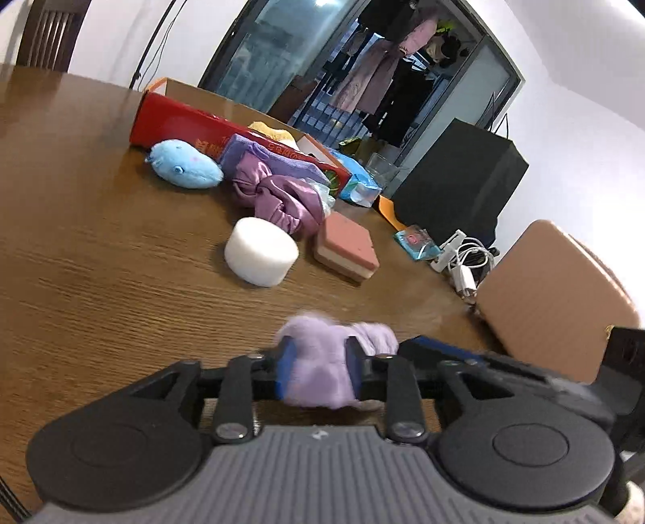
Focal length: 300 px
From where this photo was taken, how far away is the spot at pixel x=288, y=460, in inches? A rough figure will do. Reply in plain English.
The spot at pixel x=288, y=460 lies at roughly 2in from the camera.
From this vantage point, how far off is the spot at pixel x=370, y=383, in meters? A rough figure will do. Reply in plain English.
The distance from the camera to the spot at pixel x=370, y=383 is 0.09m.
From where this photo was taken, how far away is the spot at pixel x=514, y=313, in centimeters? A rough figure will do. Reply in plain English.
The camera sees the spot at pixel x=514, y=313 at a depth of 44cm.
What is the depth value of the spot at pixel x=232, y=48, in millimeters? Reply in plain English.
The camera sees the spot at pixel x=232, y=48 at a depth of 1459mm.
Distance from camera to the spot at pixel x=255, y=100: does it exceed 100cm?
Yes.
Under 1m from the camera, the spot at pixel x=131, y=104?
Yes.
